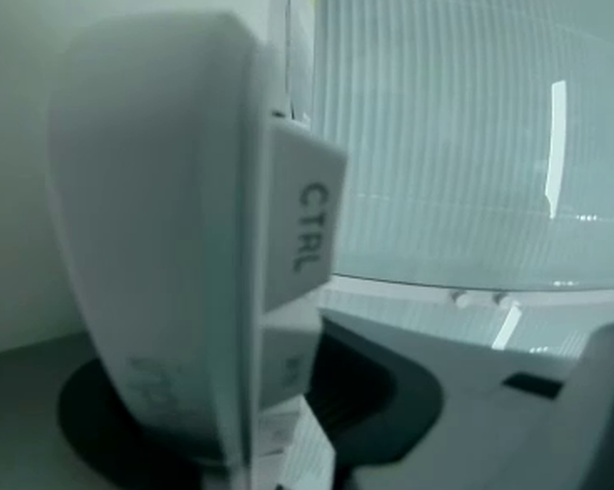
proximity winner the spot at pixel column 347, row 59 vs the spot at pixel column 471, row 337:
The spot at pixel column 347, row 59
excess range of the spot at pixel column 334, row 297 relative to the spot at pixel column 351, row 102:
14 cm
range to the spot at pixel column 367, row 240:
47 cm
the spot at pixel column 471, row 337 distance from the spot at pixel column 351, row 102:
53 cm
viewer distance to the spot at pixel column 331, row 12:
31 cm
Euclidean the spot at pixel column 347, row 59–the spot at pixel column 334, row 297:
44 cm
